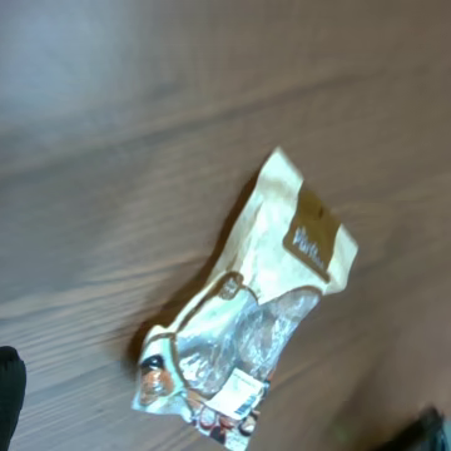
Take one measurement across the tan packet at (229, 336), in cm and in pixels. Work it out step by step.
Physical size ≈ 21.2 cm
Opposite edges: (181, 415), (315, 197)
Size in pixels = √((315 − 181)² + (415 − 197)²) = 256 px
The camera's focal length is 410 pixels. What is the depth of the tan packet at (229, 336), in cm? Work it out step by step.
Distance from the camera = focal length × physical size ÷ size in pixels = 410 × 21.2 ÷ 256 = 34.0 cm
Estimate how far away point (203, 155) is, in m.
0.297
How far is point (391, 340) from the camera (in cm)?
49.6
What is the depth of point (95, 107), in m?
0.251
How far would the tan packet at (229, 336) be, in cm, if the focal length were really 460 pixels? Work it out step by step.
Distance from the camera = focal length × physical size ÷ size in pixels = 460 × 21.2 ÷ 256 = 38.1 cm
